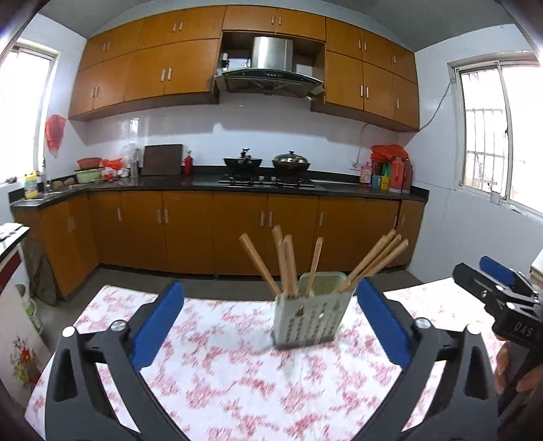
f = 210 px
Point to a pale perforated utensil holder, then give the depth in m. Not visible? Then just say "not visible".
Answer:
(311, 319), 0.3 m
Do you think pixel (160, 121) or pixel (180, 82) is closer to the camera? Reply in plain English.
Answer:
Looks like pixel (180, 82).
